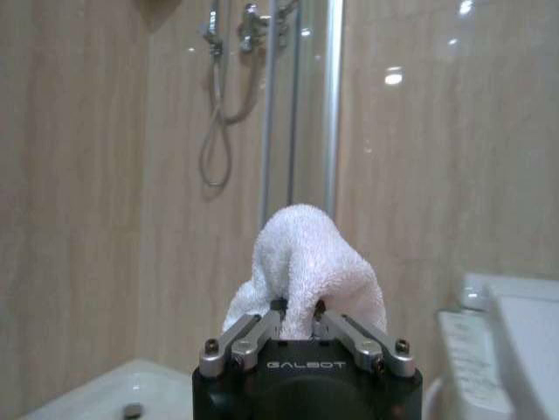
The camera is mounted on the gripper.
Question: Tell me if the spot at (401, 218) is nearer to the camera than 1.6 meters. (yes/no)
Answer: yes

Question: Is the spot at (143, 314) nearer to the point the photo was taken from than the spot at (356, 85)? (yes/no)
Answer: no

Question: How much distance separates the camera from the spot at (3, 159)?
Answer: 0.754 meters

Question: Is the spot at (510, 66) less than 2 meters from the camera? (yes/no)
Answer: yes

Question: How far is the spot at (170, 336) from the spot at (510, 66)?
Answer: 1.309 meters

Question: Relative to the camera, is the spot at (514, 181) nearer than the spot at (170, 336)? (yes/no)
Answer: yes

